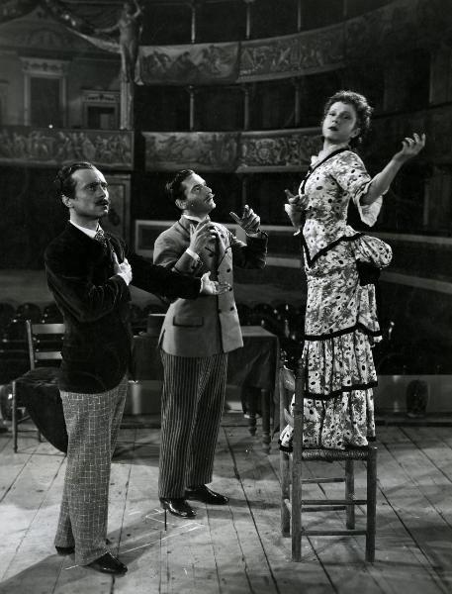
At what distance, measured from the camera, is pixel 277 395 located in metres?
5.08

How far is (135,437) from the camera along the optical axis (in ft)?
17.8

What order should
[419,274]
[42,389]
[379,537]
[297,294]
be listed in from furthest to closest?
[297,294], [419,274], [42,389], [379,537]

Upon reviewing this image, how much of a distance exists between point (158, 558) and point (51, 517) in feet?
2.49

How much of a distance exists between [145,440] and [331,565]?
7.67 ft

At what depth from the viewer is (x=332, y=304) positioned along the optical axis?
3.19 m

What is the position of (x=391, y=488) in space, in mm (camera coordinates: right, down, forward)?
(922, 1068, 4309)

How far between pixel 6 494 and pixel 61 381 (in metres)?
1.44

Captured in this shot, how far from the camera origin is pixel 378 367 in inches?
295

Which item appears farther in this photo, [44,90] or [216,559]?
[44,90]

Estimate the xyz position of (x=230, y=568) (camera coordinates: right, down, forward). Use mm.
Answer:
(21, 1134, 3227)

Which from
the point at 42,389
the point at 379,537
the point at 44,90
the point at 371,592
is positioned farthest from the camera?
the point at 44,90

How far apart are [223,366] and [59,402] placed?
1143mm

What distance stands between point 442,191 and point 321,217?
702 cm

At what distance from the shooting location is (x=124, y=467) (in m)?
4.70

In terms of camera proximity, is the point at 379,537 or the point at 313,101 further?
the point at 313,101

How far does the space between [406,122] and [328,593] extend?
8026mm

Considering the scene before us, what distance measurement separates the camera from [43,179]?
15.4 metres

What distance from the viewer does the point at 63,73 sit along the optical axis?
15.2 meters

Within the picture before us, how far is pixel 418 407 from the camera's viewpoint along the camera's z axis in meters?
5.88

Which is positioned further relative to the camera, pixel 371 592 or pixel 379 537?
pixel 379 537

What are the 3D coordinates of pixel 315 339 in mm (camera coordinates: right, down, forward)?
(374, 177, 3246)

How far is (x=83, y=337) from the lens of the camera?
9.82ft
